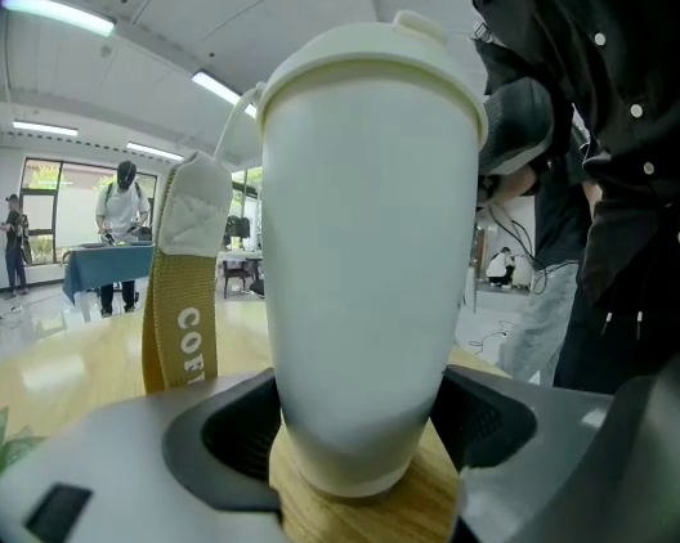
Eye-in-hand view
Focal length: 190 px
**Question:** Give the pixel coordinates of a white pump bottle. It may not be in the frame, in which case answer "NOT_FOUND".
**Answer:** NOT_FOUND

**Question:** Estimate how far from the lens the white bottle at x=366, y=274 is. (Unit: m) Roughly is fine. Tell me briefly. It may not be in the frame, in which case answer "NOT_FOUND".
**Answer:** Depth: 0.11 m.

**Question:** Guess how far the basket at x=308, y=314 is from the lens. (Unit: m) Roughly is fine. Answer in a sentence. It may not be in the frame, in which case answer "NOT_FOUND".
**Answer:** NOT_FOUND

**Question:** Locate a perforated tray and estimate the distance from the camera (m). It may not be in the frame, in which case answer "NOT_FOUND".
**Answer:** NOT_FOUND

